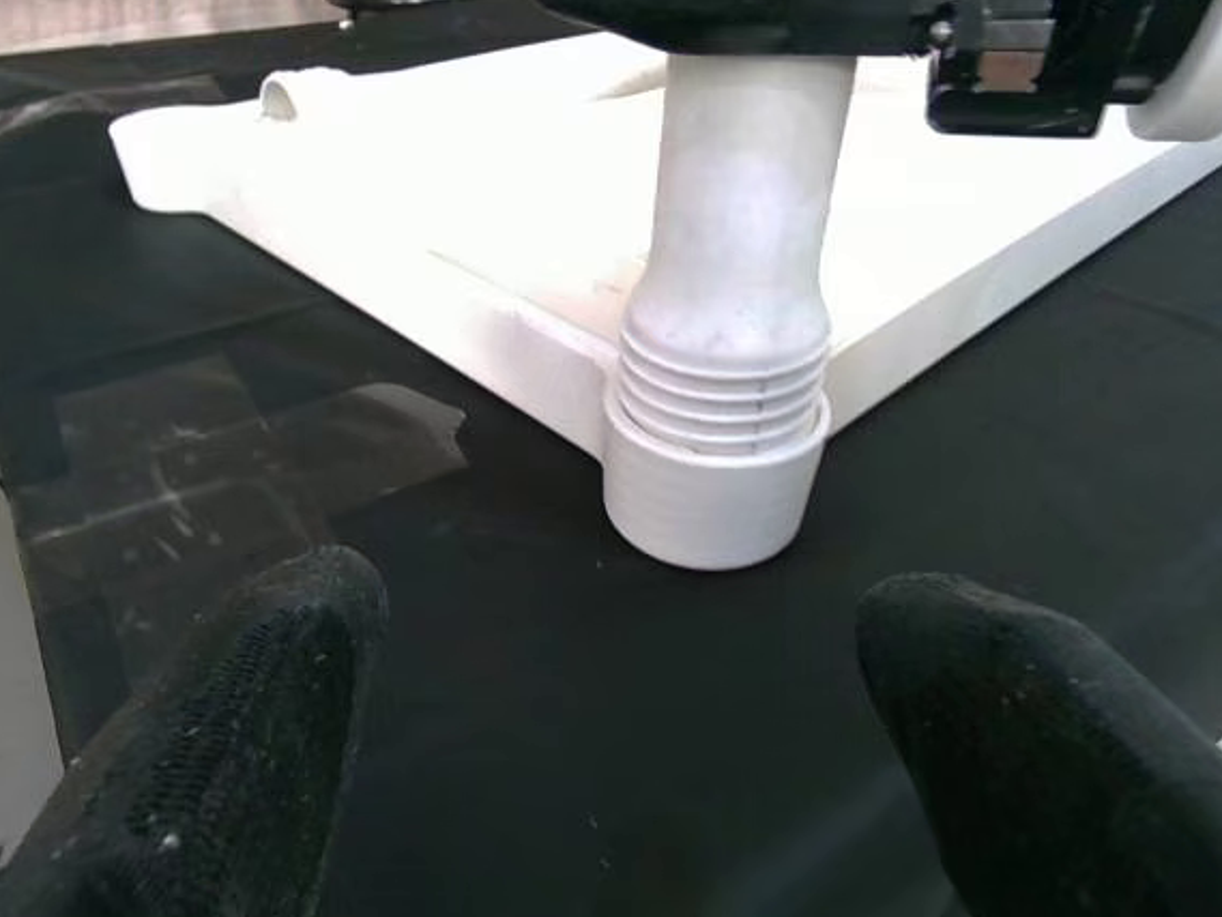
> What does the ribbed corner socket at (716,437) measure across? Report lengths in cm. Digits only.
4.0
